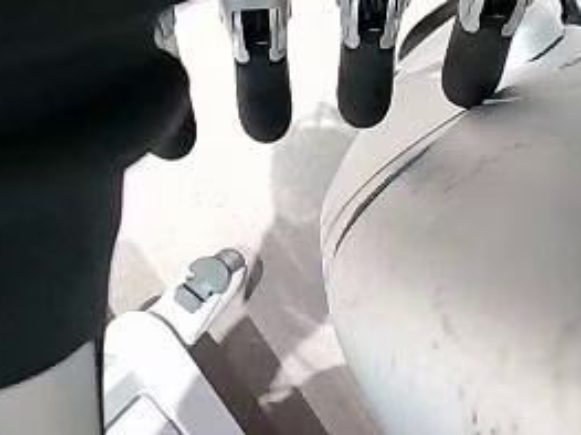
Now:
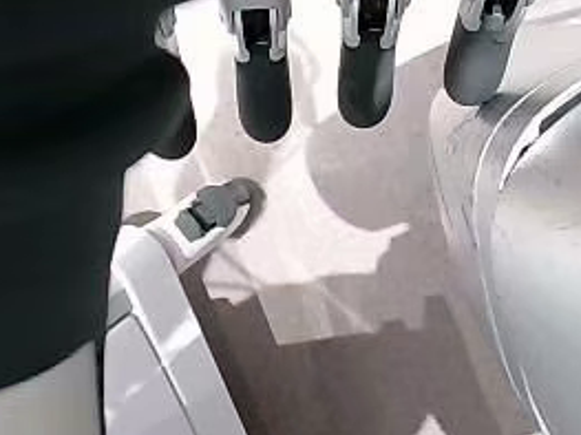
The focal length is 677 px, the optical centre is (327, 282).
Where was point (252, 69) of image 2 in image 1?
on the gripper
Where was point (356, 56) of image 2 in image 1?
on the gripper
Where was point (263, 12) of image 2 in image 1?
on the gripper
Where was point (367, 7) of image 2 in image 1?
on the gripper
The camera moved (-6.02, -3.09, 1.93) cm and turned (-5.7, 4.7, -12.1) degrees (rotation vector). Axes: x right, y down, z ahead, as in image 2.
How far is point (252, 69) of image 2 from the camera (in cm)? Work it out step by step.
Match in image 1: it moves with the camera, so can't triangulate
Depth: about 15.4 cm
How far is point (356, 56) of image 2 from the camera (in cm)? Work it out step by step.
Match in image 1: it moves with the camera, so can't triangulate
Depth: about 15.6 cm
